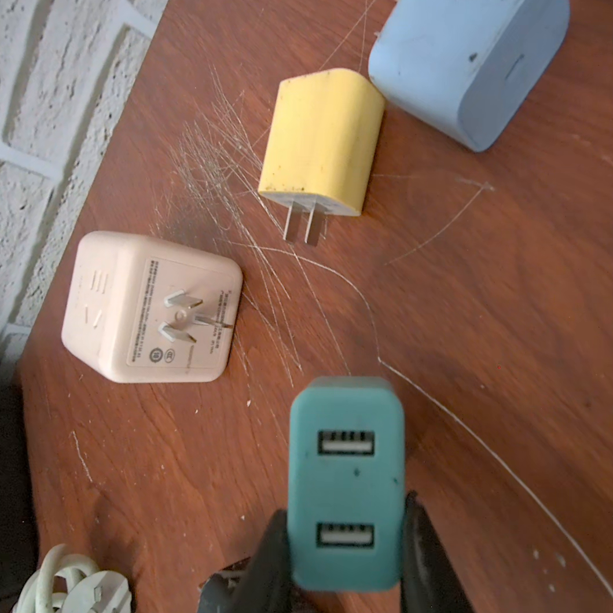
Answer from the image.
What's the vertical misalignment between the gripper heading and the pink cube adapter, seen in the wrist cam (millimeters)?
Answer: Up: 18 mm
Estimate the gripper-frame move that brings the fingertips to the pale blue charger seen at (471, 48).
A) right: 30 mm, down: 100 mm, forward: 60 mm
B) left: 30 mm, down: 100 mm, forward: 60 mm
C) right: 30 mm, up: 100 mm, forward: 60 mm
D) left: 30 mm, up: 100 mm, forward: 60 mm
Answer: C
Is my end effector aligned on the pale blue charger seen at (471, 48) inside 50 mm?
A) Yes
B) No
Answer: B
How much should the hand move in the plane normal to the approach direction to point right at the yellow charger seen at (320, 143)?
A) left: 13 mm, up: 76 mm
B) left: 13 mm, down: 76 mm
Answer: A
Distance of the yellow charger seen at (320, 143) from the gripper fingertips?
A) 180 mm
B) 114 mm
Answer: B
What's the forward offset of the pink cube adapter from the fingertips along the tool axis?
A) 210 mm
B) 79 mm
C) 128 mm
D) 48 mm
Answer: B
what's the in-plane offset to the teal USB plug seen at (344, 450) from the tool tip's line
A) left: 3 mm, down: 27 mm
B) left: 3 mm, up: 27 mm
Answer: B
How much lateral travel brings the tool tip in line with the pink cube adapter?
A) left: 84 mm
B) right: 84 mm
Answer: A
